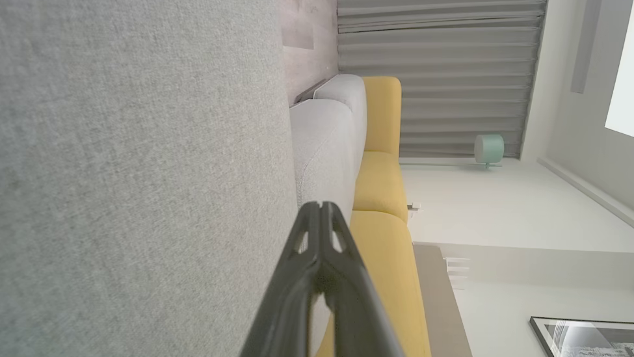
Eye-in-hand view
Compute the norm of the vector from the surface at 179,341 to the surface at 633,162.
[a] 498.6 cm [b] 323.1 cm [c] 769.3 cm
[b]
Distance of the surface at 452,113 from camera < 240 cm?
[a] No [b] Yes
[a]
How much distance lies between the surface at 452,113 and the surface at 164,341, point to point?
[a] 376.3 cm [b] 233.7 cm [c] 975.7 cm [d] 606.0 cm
[a]
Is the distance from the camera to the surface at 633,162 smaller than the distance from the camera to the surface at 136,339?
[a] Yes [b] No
[b]
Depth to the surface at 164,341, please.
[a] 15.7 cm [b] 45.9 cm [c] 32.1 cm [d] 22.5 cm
[a]
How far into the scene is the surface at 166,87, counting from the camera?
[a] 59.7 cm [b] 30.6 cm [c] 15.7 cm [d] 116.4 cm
[c]
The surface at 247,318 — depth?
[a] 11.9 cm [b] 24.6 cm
[b]
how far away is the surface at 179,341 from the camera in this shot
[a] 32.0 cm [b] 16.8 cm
[b]
